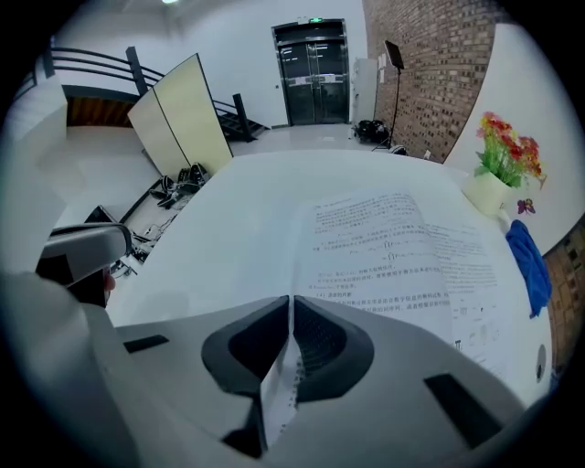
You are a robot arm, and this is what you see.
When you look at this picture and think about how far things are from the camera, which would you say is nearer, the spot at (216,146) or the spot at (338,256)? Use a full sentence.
Out of the spot at (216,146) and the spot at (338,256), closest to the camera is the spot at (338,256).
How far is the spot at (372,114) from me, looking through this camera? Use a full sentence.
In this image, the depth of the spot at (372,114) is roughly 252.5 cm.
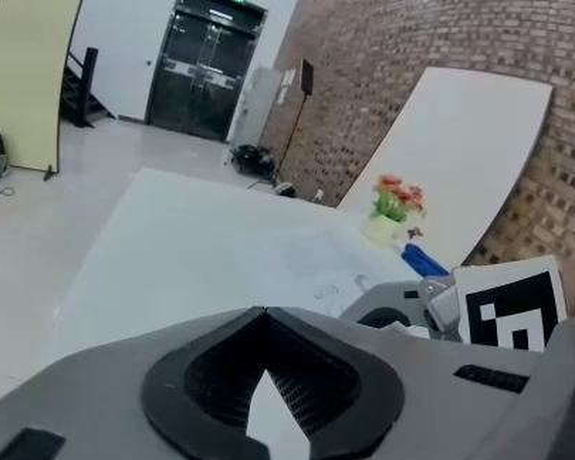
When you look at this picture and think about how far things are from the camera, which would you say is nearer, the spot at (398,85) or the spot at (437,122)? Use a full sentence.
Out of the spot at (398,85) and the spot at (437,122), closest to the camera is the spot at (437,122).
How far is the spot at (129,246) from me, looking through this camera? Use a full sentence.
In this image, the depth of the spot at (129,246) is roughly 24.3 cm.
